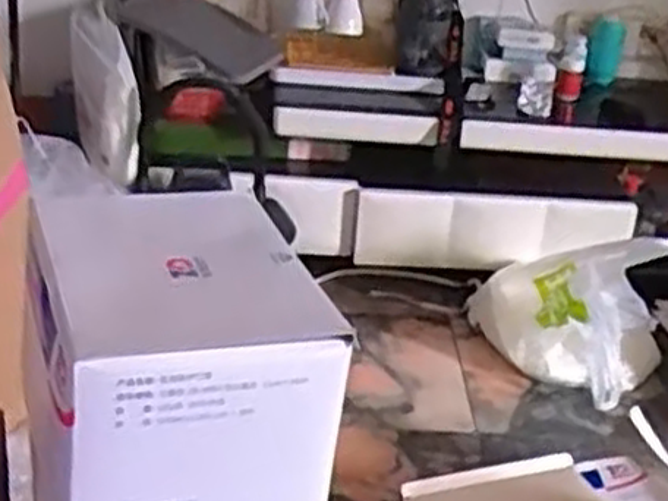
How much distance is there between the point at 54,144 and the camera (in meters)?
1.777

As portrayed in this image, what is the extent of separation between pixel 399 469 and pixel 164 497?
3.136 feet

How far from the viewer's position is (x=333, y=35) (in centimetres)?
204.2

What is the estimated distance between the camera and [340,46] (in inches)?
80.69

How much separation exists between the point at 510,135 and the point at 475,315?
356 mm

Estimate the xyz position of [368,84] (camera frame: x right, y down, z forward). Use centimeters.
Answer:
(6.7, -32.3, 199.9)

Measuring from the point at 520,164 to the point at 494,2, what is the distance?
58.4 centimetres

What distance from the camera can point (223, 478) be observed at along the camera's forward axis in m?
0.717

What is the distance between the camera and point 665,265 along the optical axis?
2.047 meters

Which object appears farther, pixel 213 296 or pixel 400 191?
pixel 400 191

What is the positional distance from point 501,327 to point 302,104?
1.864 ft

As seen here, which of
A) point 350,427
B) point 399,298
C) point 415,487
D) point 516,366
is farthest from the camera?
point 399,298

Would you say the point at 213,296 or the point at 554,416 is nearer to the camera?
the point at 213,296

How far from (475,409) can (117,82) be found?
85.3cm

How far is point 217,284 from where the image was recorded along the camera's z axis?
790 millimetres

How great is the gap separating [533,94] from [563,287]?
0.474 metres

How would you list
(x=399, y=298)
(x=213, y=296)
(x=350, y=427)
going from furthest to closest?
(x=399, y=298) > (x=350, y=427) > (x=213, y=296)

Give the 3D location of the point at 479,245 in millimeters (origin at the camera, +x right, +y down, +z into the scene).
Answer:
(291, -10, 2046)

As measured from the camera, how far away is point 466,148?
2.008 m

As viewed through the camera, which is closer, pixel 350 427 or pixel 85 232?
pixel 85 232

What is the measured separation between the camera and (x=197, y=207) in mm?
859

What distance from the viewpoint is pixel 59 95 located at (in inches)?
81.78

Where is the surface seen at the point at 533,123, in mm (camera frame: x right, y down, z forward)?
(395, -251, 2022)
